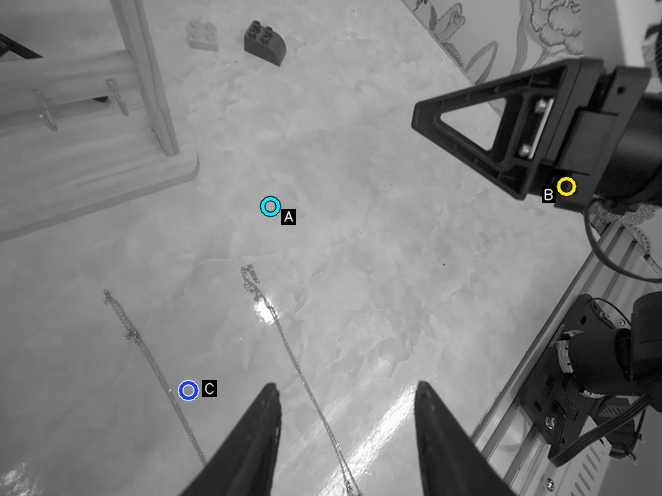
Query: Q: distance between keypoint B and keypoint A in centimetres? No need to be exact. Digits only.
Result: 25
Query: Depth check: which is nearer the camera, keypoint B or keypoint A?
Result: keypoint B
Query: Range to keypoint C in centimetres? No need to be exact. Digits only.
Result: 22
